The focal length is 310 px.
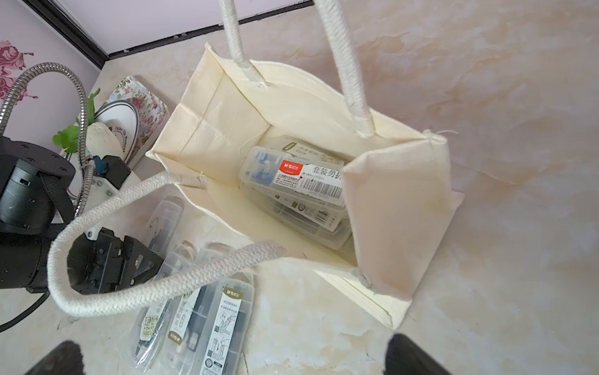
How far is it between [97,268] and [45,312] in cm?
26.1

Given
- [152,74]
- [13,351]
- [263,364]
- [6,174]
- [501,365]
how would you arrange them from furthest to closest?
[152,74] > [13,351] > [263,364] > [501,365] > [6,174]

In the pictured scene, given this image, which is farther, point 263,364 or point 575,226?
point 263,364

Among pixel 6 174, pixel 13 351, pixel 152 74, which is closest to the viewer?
pixel 6 174

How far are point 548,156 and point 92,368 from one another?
53.6 cm

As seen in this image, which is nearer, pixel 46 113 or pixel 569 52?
pixel 569 52

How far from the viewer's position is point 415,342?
0.281 metres

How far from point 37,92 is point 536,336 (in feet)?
2.933

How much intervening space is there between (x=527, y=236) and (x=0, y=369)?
27.80 inches

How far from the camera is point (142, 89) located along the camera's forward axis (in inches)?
22.33

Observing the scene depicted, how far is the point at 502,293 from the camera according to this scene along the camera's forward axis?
0.914ft

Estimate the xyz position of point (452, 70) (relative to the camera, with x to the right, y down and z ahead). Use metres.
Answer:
(0.156, -0.116, 0.368)

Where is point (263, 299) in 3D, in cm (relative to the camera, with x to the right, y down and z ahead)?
(-4.1, 11.1, 33.3)

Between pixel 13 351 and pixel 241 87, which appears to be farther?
pixel 13 351

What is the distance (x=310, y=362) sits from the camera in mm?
296

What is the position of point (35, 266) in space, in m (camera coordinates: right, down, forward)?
(-0.246, 0.070, 0.247)

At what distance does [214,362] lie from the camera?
30.3cm

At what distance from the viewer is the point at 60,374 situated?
0.070 meters

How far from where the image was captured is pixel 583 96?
31.9 centimetres

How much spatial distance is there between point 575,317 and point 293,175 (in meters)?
0.222

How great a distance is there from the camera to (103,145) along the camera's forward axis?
46.5cm

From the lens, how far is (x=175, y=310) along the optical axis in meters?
0.342

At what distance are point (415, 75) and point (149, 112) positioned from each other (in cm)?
43.0
